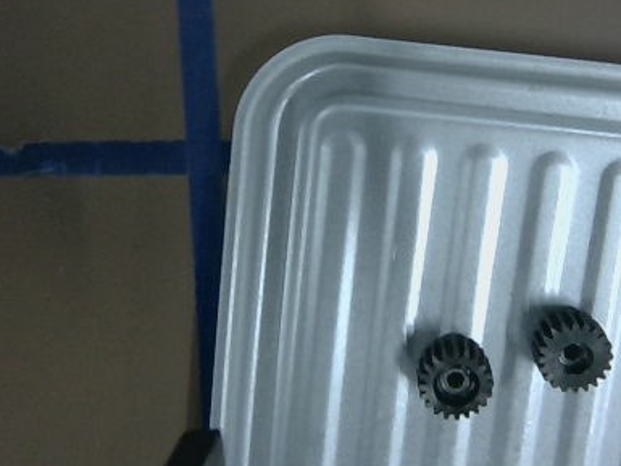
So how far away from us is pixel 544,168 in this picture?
21.1 centimeters

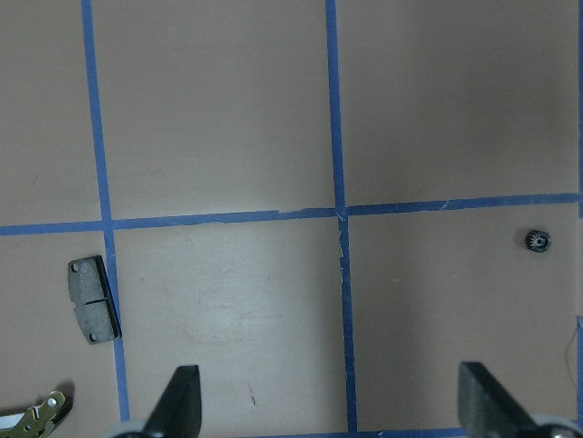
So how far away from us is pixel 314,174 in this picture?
42.6 centimeters

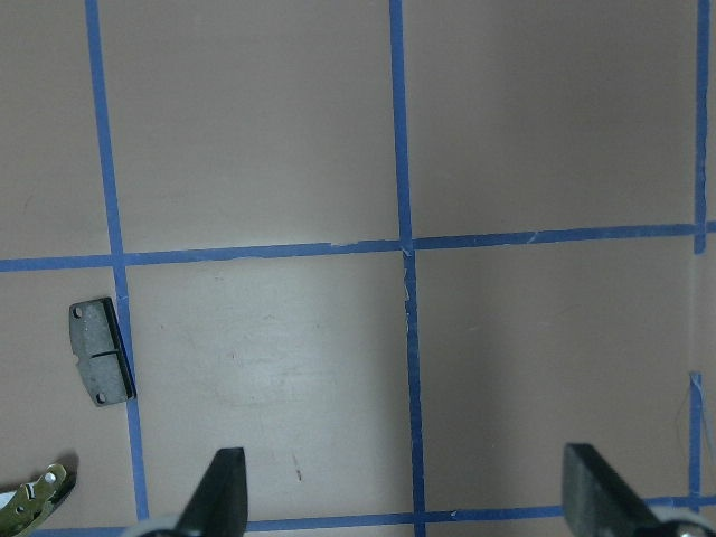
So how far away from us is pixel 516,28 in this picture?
41.2 centimeters

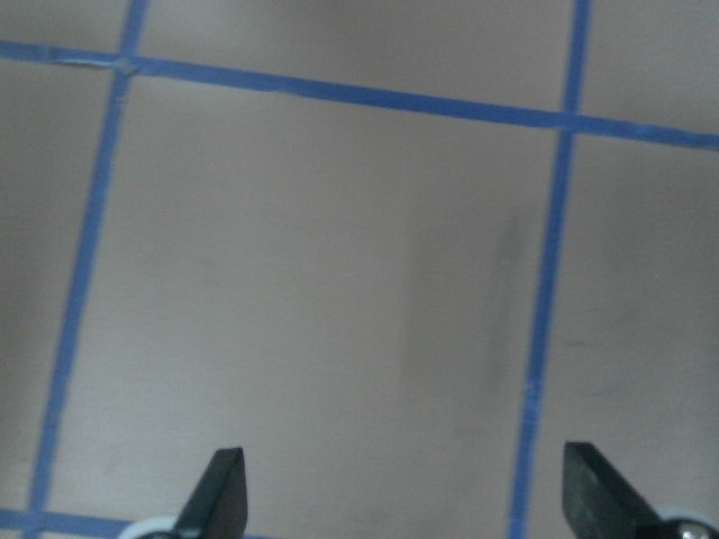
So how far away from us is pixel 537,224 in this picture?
28.6 centimeters

